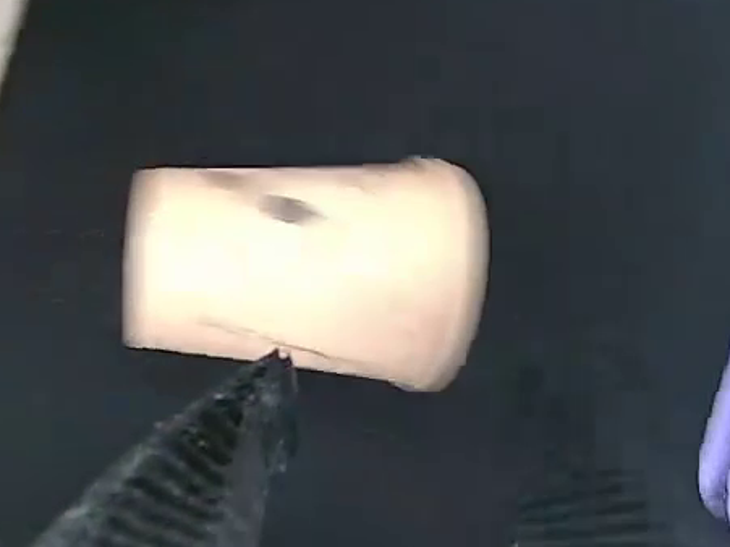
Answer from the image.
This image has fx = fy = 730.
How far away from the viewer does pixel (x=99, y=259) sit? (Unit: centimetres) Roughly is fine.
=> I'd estimate 24 cm.
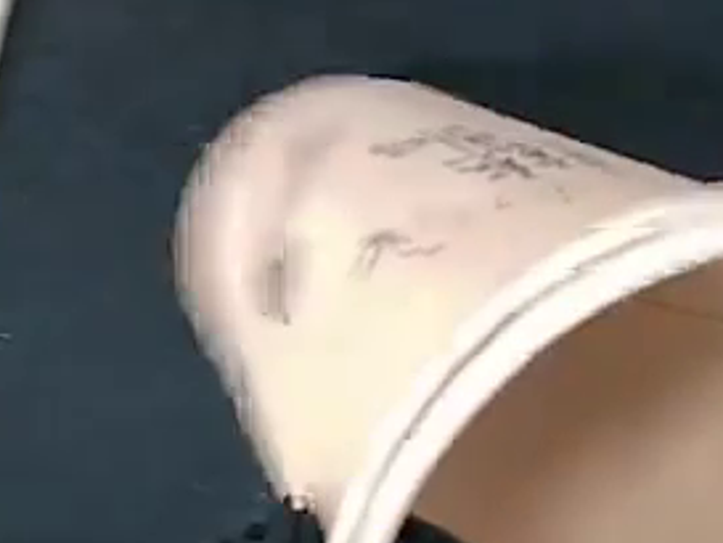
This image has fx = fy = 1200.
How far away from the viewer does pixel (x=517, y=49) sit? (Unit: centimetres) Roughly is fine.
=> I'd estimate 19 cm.
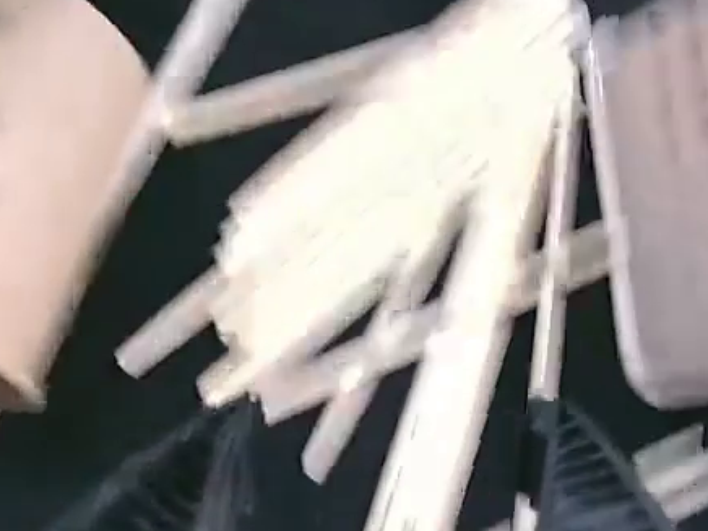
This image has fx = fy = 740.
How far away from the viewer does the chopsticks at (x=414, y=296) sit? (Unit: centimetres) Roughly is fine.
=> I'd estimate 26 cm.
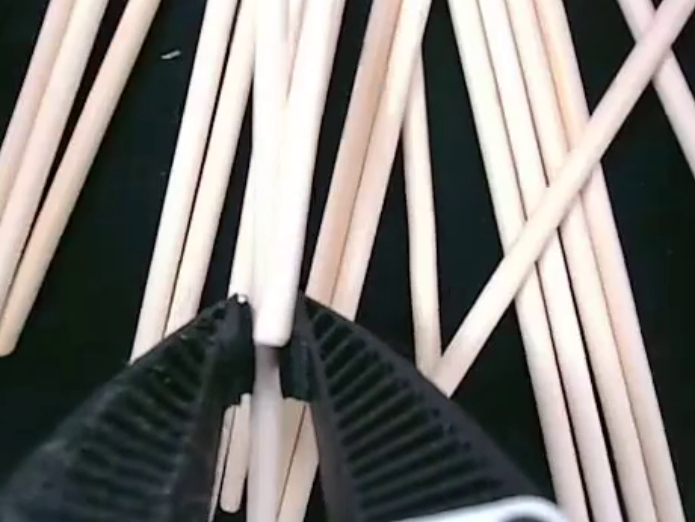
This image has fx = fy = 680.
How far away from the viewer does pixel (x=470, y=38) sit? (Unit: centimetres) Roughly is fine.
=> I'd estimate 14 cm.
